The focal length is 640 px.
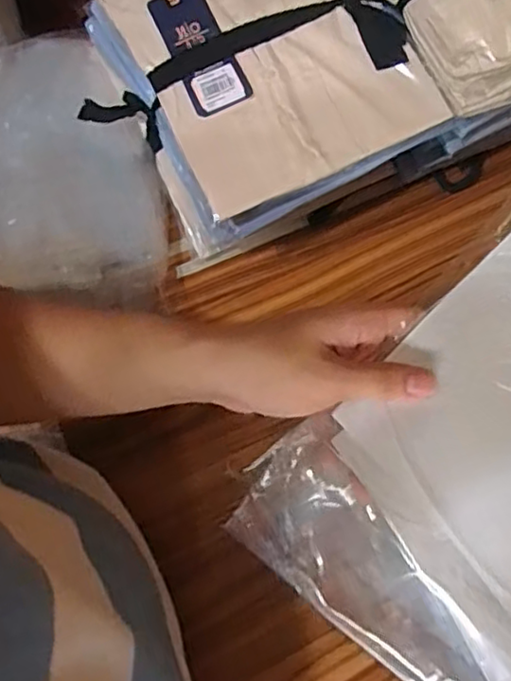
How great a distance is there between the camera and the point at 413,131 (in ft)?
1.542

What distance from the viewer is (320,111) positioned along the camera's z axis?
0.472 meters

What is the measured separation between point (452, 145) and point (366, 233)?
0.117 m

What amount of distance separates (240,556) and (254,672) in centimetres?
7.9

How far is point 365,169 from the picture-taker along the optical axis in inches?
19.36

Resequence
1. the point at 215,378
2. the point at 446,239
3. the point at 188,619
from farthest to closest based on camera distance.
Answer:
the point at 446,239 → the point at 188,619 → the point at 215,378

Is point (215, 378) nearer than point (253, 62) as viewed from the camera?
Yes

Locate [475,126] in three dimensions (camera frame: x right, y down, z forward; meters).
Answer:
(0.191, -0.185, 0.522)

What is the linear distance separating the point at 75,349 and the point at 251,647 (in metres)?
0.282

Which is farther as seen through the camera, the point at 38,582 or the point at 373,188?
the point at 373,188

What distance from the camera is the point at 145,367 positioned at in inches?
15.10

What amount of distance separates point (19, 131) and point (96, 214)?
0.104 metres

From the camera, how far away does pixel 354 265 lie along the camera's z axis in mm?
595

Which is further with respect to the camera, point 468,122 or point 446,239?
point 446,239

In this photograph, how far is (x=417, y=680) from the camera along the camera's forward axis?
1.258 feet

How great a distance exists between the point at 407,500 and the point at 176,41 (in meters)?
0.374

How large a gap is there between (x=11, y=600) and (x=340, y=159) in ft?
1.110

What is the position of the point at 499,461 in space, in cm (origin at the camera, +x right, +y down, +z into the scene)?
(14.2, 6.8, 38.4)

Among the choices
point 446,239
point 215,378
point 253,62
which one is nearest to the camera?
point 215,378

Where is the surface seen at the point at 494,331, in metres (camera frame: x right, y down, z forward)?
(0.149, -0.007, 0.397)

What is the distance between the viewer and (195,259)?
60.0 cm

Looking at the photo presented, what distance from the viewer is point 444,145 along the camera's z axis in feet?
1.747

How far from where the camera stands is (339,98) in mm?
475
